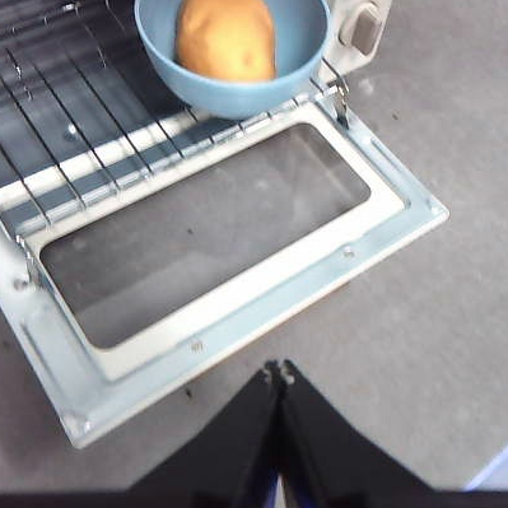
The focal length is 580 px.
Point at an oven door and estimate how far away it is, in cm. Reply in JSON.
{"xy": [219, 243], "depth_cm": 43.5}
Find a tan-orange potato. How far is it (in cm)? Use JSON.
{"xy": [227, 28], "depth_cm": 35.0}
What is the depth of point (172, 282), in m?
0.417
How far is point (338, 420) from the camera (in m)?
0.099
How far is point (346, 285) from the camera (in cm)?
42.9
